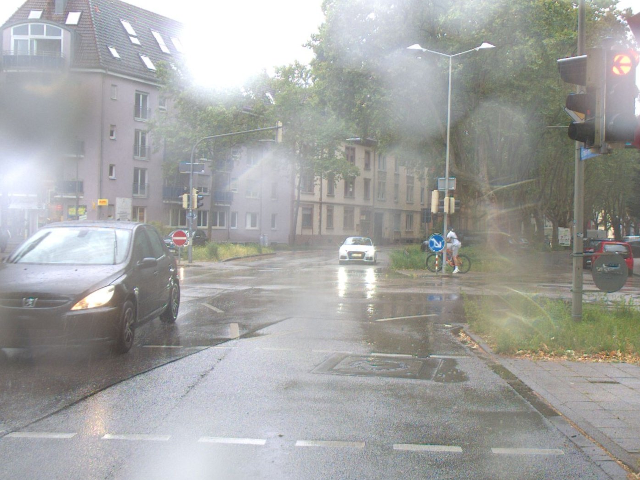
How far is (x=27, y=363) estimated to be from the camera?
839 centimetres

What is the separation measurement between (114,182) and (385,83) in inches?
1078

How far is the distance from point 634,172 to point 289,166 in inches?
2607

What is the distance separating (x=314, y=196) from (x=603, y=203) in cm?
6922

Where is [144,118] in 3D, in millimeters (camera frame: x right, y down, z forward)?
(-13393, -8818, 57054)

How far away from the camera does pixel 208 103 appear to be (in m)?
56.4

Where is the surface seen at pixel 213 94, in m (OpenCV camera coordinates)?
(-7.78, -10.20, 54.74)

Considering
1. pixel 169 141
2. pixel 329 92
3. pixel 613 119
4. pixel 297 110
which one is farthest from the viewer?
pixel 297 110

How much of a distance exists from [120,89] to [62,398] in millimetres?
49284

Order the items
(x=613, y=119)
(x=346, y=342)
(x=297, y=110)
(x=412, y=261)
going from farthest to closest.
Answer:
(x=297, y=110), (x=412, y=261), (x=346, y=342), (x=613, y=119)

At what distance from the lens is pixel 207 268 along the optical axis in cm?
3018

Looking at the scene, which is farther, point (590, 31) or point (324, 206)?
point (324, 206)

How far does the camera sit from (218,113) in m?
50.5

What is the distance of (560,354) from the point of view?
29.9 feet

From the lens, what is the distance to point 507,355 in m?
9.11

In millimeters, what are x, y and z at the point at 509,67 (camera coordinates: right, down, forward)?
(9494, -8230, 36585)

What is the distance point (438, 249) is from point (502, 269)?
18.5 feet

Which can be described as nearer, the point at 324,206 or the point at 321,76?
the point at 321,76

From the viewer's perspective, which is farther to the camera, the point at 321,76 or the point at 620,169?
the point at 321,76

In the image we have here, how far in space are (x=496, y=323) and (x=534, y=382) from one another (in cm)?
356

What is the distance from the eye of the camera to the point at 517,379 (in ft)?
25.5

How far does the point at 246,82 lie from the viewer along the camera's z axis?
179 ft

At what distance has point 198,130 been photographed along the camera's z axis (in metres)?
52.2
